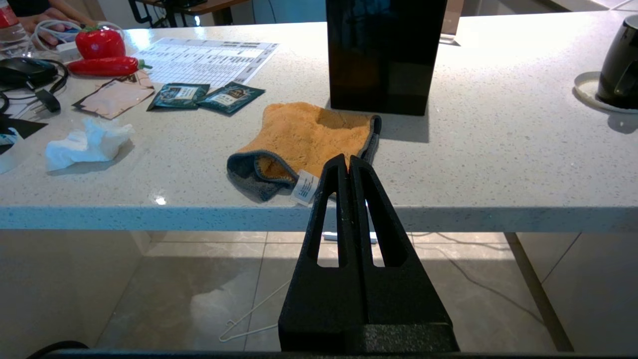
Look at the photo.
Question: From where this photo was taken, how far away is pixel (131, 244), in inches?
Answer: The camera sees pixel (131, 244) at a depth of 54.2 inches.

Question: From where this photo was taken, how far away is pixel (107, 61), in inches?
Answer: The camera sees pixel (107, 61) at a depth of 22.3 inches.

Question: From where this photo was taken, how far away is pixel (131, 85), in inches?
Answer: The camera sees pixel (131, 85) at a depth of 20.9 inches.

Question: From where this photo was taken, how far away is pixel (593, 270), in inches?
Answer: The camera sees pixel (593, 270) at a depth of 34.3 inches.

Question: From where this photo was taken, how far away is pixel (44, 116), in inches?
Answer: The camera sees pixel (44, 116) at a depth of 18.7 inches.

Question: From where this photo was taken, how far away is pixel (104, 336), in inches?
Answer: The camera sees pixel (104, 336) at a depth of 47.3 inches.

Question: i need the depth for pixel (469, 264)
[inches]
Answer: From the lens, pixel (469, 264) is about 49.4 inches away.

